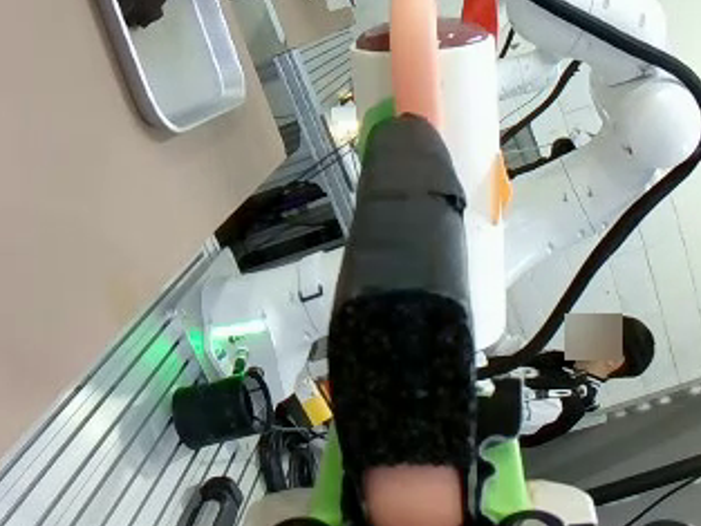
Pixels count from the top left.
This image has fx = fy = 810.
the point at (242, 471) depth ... 106 cm
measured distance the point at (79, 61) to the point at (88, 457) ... 39 cm
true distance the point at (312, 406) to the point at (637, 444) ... 333 cm
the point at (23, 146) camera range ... 59 cm
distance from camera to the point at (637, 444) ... 405 cm
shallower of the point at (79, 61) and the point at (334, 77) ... the point at (79, 61)
